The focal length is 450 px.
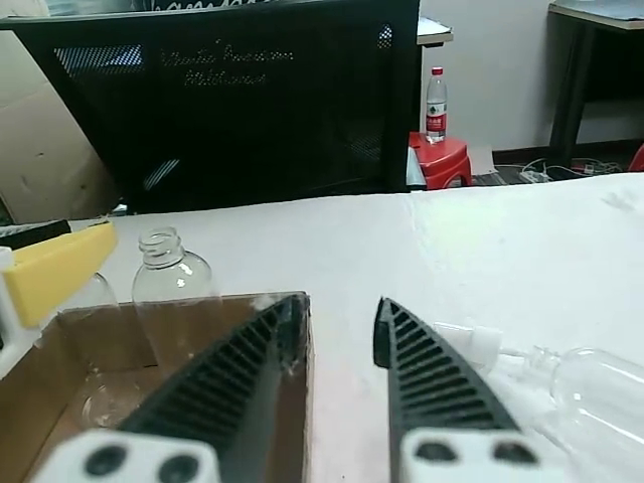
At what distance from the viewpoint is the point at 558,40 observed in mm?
2074

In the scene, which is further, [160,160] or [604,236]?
[160,160]

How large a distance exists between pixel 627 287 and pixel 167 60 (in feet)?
1.78

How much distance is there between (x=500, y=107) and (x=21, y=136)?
2.00 m

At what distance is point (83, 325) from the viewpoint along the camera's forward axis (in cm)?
27.4

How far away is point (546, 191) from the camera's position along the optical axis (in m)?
0.46

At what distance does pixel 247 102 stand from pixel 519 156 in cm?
207.9

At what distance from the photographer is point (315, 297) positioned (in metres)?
0.36

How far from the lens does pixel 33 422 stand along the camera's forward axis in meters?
0.25

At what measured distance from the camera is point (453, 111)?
7.316 feet

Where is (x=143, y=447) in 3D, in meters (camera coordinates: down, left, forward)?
(0.034, 0.031, 0.075)

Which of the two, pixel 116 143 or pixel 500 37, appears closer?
pixel 116 143

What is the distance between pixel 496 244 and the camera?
15.58 inches

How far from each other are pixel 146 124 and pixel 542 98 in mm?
2123

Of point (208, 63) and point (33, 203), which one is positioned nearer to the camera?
point (208, 63)

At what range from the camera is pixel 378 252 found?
0.40m

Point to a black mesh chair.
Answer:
(253,101)

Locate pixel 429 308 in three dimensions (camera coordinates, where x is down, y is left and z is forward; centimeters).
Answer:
(4.9, -7.2, 33.2)
